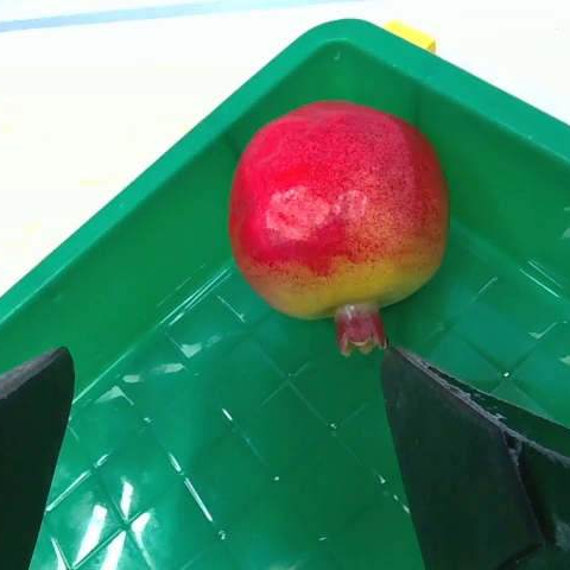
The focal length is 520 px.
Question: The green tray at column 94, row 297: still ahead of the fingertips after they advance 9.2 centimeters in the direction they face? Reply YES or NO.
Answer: NO

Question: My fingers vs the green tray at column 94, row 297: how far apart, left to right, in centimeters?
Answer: left by 5.1 centimeters

